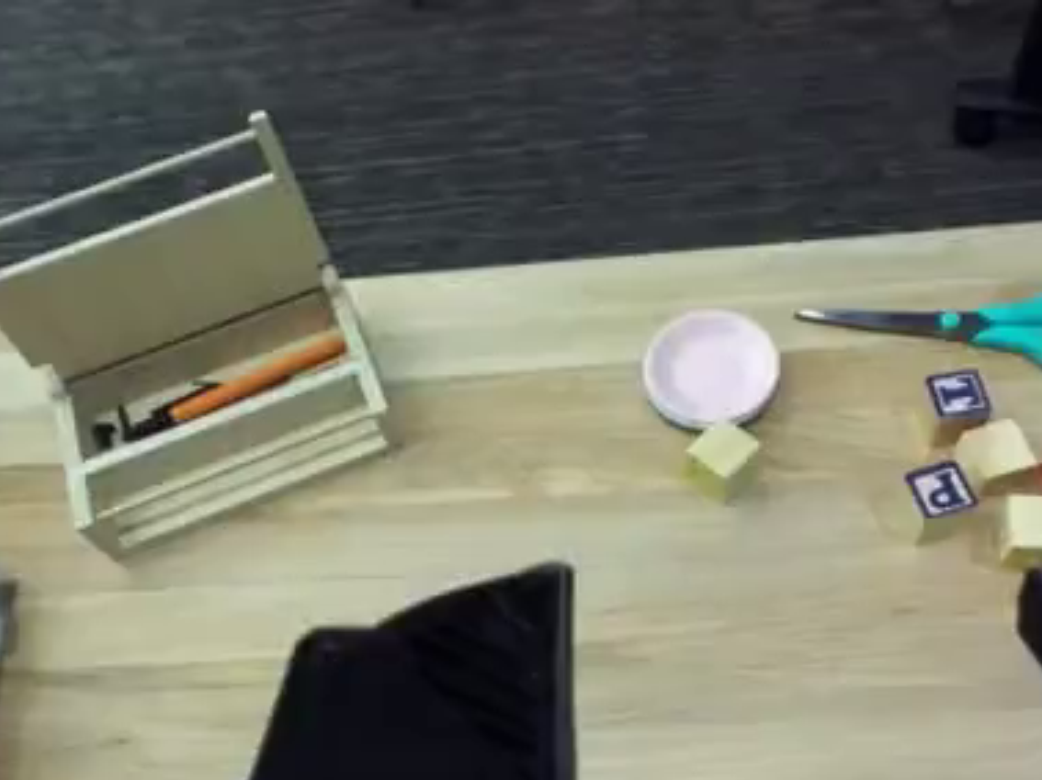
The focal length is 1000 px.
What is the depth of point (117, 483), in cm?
60.0
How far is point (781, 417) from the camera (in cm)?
59.8
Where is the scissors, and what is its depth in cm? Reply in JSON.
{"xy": [1032, 326], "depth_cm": 59.6}
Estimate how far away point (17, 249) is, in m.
2.02
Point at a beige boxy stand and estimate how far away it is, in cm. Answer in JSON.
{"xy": [191, 290], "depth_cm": 60.3}
